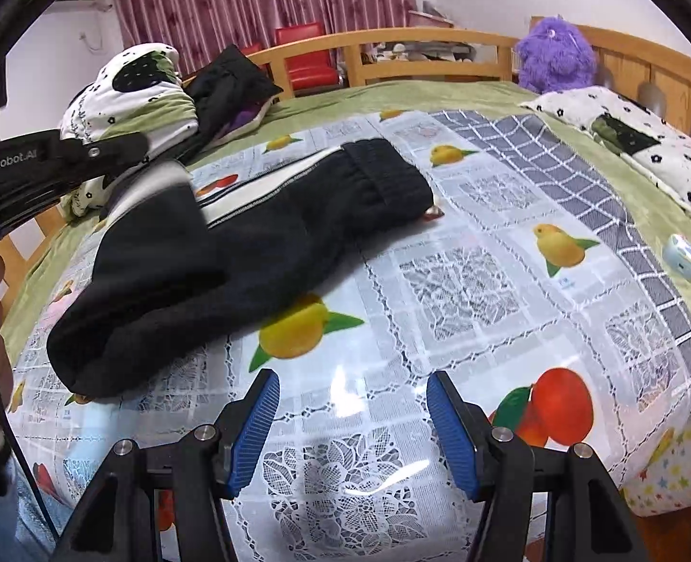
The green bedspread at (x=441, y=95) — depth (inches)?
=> 31.2 inches.
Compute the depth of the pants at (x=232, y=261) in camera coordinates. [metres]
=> 0.276 metres.
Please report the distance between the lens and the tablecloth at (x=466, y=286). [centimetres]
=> 21.0 centimetres.
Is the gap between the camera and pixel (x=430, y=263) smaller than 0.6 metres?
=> Yes.
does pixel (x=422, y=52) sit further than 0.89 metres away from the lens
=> Yes.
